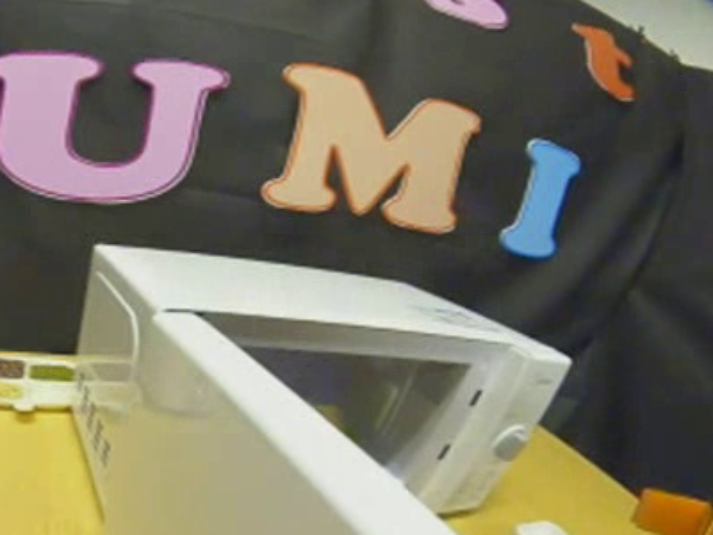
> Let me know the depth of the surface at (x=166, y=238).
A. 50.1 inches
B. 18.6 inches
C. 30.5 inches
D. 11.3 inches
C
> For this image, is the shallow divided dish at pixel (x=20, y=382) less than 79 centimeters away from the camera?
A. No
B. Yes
B
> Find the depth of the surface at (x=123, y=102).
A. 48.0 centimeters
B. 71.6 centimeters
B
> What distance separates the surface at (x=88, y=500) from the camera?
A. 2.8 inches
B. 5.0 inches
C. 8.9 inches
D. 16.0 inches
D
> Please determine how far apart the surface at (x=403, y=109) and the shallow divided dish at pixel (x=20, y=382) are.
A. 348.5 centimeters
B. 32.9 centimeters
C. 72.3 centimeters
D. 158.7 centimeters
C
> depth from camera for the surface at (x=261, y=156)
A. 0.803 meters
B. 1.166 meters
A
